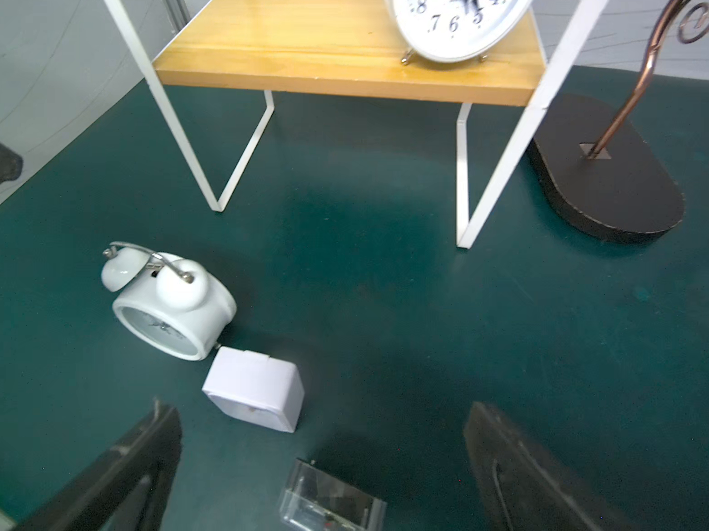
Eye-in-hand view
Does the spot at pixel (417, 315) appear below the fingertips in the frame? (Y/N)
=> N
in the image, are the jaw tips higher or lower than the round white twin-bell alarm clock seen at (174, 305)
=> Lower
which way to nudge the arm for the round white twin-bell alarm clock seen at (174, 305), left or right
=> Left!
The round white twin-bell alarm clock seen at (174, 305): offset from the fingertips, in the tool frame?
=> 107 mm to the left / 42 mm down / 121 mm forward
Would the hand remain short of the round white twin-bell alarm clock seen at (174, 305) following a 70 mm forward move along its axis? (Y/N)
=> Y
